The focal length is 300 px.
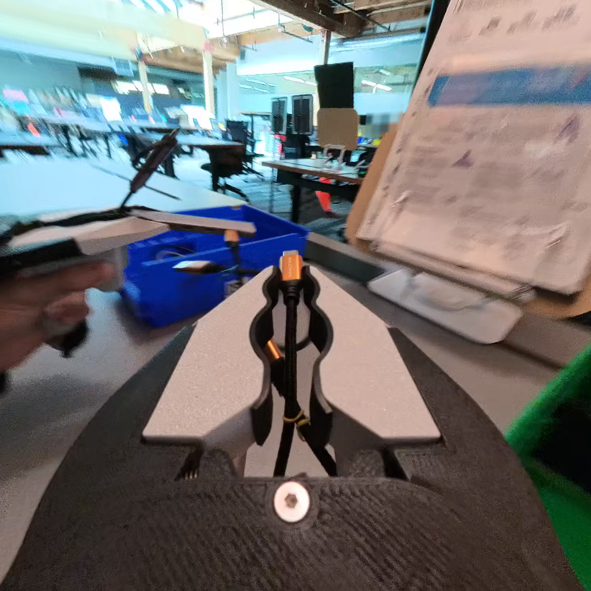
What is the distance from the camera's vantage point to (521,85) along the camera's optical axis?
15.69 inches

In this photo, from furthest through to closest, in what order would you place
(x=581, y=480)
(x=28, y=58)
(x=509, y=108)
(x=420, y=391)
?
(x=28, y=58) > (x=509, y=108) > (x=581, y=480) > (x=420, y=391)

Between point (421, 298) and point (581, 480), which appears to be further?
point (421, 298)

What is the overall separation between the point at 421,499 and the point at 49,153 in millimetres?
3244

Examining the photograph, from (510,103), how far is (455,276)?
24.3 cm

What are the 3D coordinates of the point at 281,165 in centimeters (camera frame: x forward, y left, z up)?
(222.9, 11.3, 97.7)

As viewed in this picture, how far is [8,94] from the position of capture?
4604mm

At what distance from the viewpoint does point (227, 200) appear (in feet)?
3.23

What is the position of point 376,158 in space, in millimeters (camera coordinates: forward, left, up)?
(496, -133, 228)

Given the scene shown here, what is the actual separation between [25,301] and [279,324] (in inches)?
11.36

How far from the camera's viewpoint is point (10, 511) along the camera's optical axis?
0.683 feet

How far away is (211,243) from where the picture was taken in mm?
615

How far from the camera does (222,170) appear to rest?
3.78m

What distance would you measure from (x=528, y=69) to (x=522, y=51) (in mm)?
32

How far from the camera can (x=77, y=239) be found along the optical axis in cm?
20.9

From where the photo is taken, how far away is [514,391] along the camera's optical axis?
36.4 centimetres

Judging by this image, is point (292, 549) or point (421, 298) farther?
point (421, 298)

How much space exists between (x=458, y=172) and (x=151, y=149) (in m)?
0.40

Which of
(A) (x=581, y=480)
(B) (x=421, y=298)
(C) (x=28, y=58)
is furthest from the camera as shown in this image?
(C) (x=28, y=58)

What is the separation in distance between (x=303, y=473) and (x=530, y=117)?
0.50m

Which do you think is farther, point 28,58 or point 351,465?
point 28,58

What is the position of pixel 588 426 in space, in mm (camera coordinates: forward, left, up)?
(240, -233, -105)

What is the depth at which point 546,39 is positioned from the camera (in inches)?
15.55
